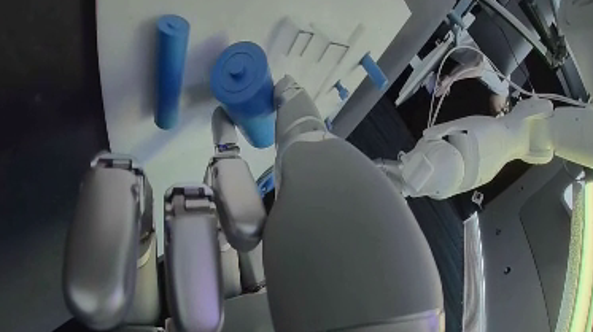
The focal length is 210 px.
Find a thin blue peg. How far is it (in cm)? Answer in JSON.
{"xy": [170, 70], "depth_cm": 8.5}
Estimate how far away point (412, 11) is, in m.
0.273
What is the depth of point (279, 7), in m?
0.118
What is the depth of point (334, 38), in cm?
15.4
